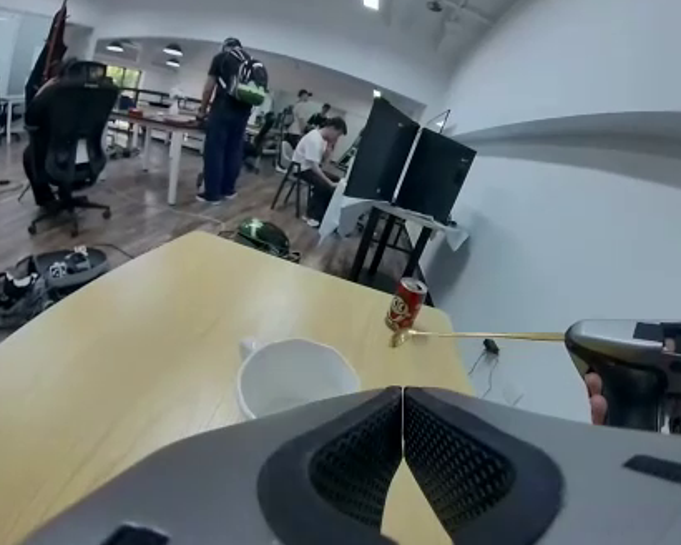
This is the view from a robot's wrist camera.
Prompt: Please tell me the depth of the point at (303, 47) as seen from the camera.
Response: That's 348.3 cm.

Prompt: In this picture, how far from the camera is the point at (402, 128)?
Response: That's 113.5 cm.

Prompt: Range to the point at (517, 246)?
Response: It's 106.7 cm away.

